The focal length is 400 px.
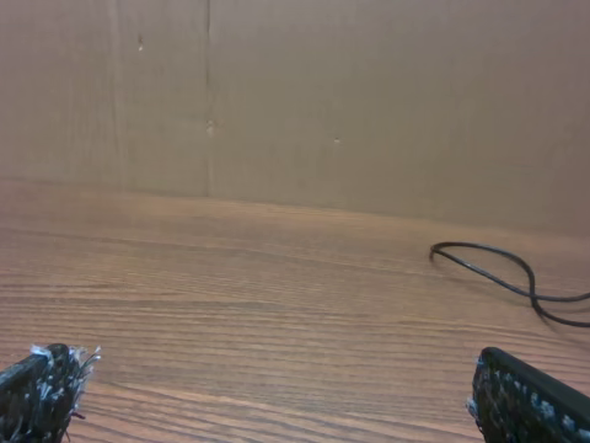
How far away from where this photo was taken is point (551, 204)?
0.61 meters

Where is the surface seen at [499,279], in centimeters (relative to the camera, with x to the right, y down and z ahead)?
(23.8, 6.8, 47.0)

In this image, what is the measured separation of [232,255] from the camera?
0.49 m

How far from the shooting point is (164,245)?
1.624 ft

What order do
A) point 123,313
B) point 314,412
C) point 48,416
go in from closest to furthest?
point 48,416, point 314,412, point 123,313

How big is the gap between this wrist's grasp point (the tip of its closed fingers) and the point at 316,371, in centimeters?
25.5

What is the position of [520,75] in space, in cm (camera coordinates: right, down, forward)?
(30.2, -19.5, 54.0)

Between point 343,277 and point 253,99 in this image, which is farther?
point 253,99

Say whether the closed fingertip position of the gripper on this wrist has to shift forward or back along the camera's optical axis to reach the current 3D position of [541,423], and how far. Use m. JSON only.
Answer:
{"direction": "back", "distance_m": 0.020}

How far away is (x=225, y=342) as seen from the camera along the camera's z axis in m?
0.35

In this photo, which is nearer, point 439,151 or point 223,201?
point 439,151

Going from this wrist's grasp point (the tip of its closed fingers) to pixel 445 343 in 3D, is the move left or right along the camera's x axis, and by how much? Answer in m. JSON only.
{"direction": "right", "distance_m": 0.143}

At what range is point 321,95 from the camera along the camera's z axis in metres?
0.57

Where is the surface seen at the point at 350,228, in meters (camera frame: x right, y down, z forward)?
(0.080, 0.010, 0.577)

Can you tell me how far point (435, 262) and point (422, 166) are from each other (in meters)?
0.16

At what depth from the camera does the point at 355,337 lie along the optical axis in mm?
374

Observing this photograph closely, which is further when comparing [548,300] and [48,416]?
[548,300]

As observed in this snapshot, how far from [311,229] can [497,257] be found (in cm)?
24.9

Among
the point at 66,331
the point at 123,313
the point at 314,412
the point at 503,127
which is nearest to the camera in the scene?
the point at 314,412

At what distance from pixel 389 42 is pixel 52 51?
0.48 meters

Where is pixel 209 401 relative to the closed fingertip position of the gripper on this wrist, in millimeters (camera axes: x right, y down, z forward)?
(-61, 101, 201)

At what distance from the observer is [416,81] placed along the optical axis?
0.55m

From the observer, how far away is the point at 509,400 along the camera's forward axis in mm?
84

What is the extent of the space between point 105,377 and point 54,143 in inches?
18.49

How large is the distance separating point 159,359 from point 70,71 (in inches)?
18.76

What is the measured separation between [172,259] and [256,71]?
28.7cm

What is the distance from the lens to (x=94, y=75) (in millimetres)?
580
